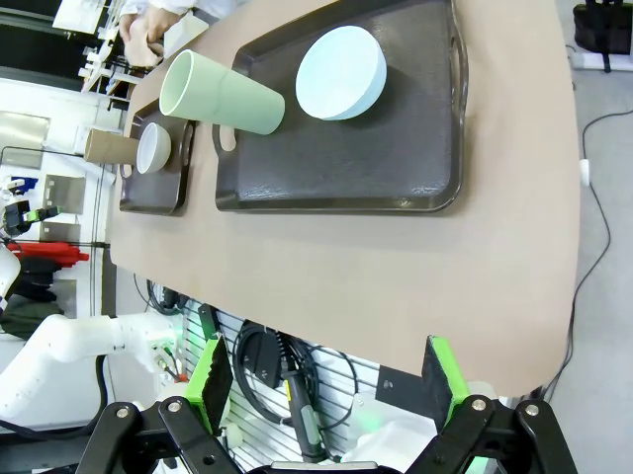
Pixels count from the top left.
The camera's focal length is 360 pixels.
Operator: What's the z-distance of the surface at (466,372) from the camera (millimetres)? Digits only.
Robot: 324
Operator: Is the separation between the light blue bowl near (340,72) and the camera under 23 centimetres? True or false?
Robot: false
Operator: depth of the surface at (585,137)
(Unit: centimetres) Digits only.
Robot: 85.0
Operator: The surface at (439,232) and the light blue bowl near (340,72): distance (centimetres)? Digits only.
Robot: 22.0
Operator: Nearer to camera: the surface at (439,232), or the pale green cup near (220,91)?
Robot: surface at (439,232)
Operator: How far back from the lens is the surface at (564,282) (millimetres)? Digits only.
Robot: 256
